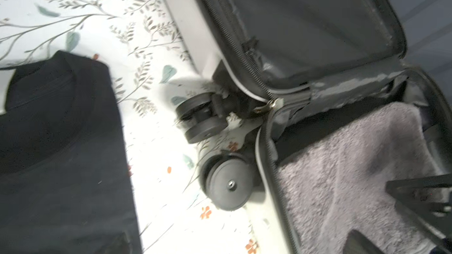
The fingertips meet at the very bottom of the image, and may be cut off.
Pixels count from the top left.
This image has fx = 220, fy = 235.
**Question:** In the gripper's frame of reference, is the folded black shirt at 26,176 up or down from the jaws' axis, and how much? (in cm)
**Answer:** Down: 5.1 centimeters.

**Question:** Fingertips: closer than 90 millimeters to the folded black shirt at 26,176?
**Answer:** No.

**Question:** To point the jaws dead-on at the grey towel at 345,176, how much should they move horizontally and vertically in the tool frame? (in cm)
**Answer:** Right: 15.2 centimeters; down: 11.0 centimeters.

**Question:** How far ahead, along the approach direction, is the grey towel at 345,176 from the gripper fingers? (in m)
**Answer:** 0.169 meters.

